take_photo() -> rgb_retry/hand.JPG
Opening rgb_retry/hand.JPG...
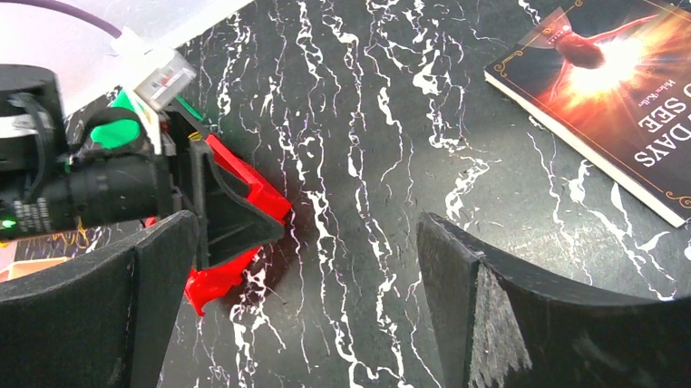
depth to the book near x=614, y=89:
34.1 cm
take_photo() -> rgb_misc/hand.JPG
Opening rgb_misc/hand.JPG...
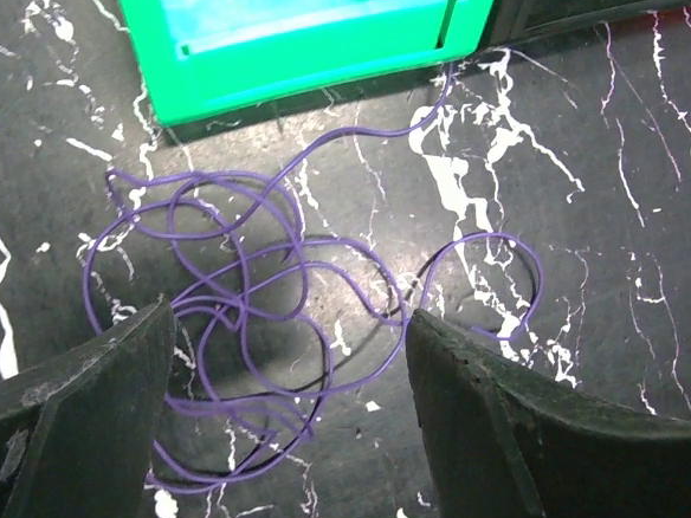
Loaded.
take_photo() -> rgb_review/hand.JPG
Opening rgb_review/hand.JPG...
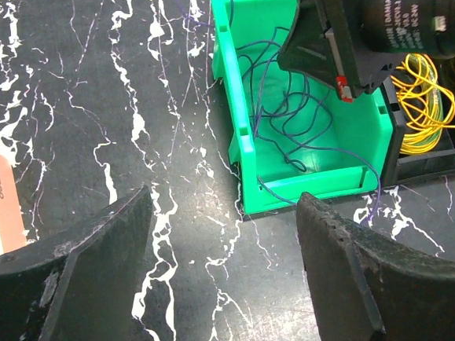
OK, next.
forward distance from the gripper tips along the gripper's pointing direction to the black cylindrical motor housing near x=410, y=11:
7.0 cm
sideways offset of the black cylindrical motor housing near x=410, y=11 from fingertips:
Right by 8.8 cm
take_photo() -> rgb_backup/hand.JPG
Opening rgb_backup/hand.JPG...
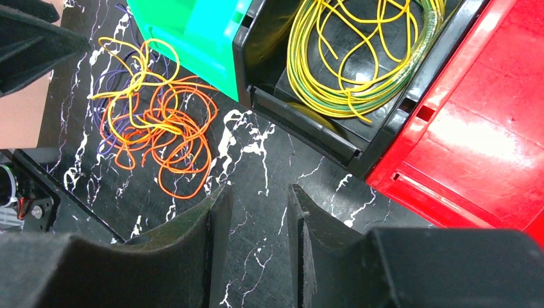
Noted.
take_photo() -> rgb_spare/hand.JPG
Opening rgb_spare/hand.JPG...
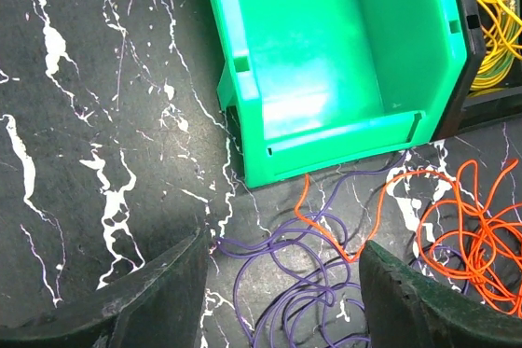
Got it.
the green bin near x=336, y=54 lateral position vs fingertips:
Right by 3.6 cm
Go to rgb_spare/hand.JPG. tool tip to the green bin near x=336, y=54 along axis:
16.4 cm
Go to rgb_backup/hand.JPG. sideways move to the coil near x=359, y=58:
Right by 8.1 cm
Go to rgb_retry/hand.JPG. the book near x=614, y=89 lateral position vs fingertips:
Right by 26.5 cm
